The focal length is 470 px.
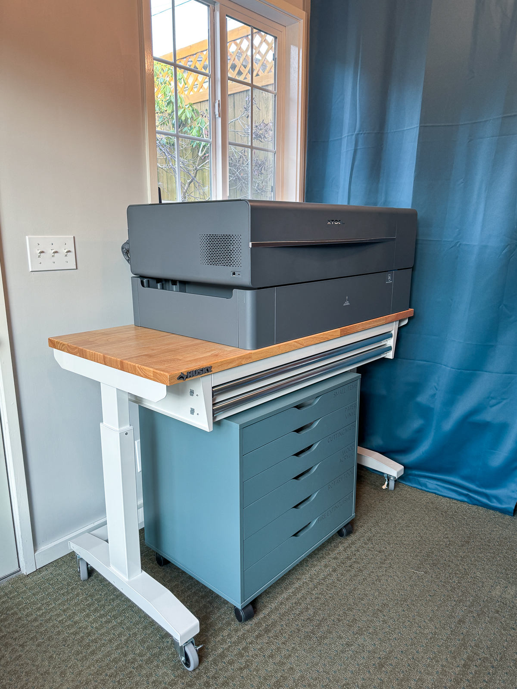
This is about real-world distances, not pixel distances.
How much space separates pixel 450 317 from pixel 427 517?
31.6 inches

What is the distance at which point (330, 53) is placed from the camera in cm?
204

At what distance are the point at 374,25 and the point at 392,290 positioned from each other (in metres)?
1.09

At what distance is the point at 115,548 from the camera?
4.40 ft

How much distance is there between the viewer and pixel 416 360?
79.9 inches

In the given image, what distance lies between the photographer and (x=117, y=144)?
1.50 metres

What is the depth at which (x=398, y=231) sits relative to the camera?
5.46 ft

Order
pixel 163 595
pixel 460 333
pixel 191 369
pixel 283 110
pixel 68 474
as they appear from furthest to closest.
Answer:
pixel 283 110, pixel 460 333, pixel 68 474, pixel 163 595, pixel 191 369

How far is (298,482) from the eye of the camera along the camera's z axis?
1461 millimetres

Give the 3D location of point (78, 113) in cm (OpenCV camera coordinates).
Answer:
(-53, -69, 140)

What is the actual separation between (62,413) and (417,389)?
4.69ft

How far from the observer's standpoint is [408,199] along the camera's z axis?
1899 mm

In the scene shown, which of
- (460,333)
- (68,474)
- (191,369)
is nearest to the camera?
(191,369)

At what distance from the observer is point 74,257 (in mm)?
1462

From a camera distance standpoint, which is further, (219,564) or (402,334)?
(402,334)

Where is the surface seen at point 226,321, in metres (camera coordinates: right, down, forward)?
(-0.08, -0.06, 1.19)

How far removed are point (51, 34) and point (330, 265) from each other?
3.29 feet

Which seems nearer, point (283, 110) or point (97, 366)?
point (97, 366)

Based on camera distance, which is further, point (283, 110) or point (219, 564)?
point (283, 110)

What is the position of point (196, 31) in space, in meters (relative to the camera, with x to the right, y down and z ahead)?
(-0.24, -1.20, 1.80)

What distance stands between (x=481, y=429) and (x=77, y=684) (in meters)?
1.63

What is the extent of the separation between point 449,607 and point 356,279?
1034mm

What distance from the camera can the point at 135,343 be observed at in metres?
1.23
